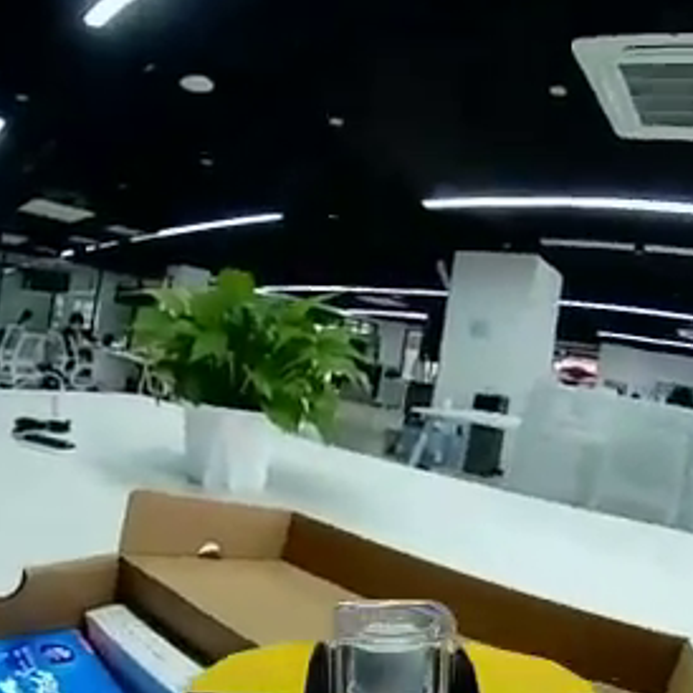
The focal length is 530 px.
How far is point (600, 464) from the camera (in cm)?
108.1
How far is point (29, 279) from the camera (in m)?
4.77
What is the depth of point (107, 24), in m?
2.17
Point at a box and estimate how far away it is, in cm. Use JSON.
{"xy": [231, 575], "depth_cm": 31.0}
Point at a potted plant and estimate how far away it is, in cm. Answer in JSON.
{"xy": [246, 357], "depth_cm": 75.3}
